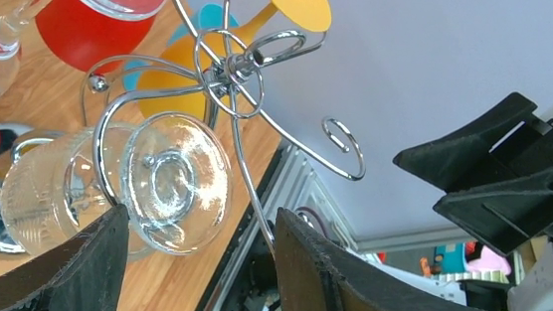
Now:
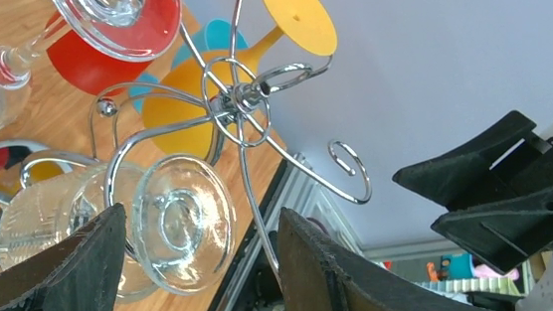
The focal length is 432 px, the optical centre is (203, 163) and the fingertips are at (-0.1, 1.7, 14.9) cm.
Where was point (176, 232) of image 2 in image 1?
[169, 192]
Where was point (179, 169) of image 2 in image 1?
[171, 125]
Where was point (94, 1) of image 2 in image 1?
out of view
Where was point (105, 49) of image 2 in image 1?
[97, 5]
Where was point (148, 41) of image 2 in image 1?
out of view
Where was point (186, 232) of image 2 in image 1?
[177, 193]
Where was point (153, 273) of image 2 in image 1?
[145, 234]
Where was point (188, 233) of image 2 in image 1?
[179, 194]
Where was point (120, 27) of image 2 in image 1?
out of view
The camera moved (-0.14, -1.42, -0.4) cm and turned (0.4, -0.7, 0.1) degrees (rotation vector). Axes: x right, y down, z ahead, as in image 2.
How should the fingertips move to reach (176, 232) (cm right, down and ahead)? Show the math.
Match in image 1: (169, 192)
Lens distortion: small
Corrected for the turn = (169, 192) rotated by (-0.4, 0.7, -0.1) degrees = (174, 195)
Shift in y = 195 - 232 = -37 px
Pixels from centre = 195 - 163 = 32 px
Depth = (focal length · move down - pixels from centre · move ahead) / shift = (432 · (-1.42) - 32 · (-0.4)) / (-37) = (-613.44 - (-12.8)) / (-37) = -600.64 / (-37) = 16.2 cm
Right of the camera = (x - centre x) · depth / focal length = (176 - 203) · 16.2 / 432 = -1.0 cm
Down from the camera = (y - centre y) · depth / focal length = (232 - 163) · 16.2 / 432 = 2.6 cm
Offset = (right, down, depth) - fingertips = (-1.0, 2.6, 16.2) - (-0.1, 1.7, 14.9) = (-0.9, 0.9, 1.3) cm
Between the fingers? maybe
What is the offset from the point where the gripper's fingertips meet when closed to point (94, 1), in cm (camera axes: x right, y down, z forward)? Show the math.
Match in image 1: out of view, so can't triangulate
Estimated depth ≈ 17.0 cm
Right of the camera = (x - centre x) · depth / focal length = (94 - 203) · 17.0 / 432 = -4.3 cm
Down from the camera = (y - centre y) · depth / focal length = (1 - 163) · 17.0 / 432 = -6.4 cm
Offset = (right, down, depth) - fingertips = (-4.3, -6.4, 17.0) - (-0.1, 1.7, 14.9) = (-4.2, -8.1, 2.1) cm
Between the fingers? no
